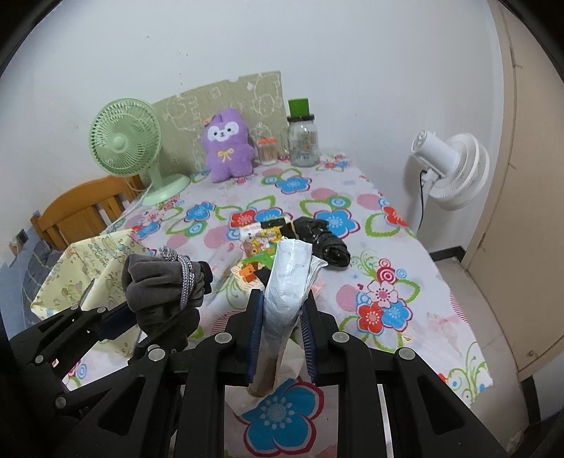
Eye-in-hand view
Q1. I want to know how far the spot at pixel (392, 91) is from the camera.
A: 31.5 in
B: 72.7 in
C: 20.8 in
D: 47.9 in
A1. C: 20.8 in

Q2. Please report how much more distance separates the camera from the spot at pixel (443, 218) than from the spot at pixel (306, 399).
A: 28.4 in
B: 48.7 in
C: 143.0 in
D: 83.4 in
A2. A: 28.4 in

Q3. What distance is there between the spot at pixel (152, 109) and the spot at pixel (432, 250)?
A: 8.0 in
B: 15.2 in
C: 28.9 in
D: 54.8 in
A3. D: 54.8 in

